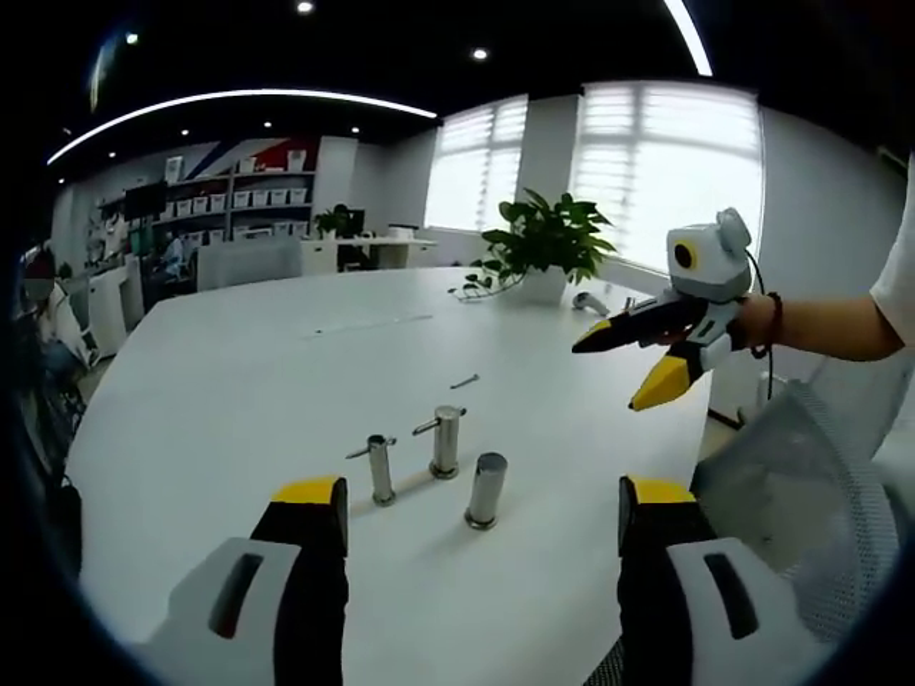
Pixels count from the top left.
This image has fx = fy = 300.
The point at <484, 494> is 38 millimetres above the work surface.
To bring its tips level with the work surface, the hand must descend 104 millimetres.
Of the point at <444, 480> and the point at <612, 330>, the point at <444, 480> is lower.
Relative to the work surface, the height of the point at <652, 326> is 143 millimetres.
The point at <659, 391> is 126 millimetres above the work surface.
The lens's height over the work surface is 201 millimetres.
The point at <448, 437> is 46 millimetres above the work surface.
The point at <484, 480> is 53 millimetres above the work surface.
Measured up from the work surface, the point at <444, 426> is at 57 millimetres.
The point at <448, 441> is 42 millimetres above the work surface.
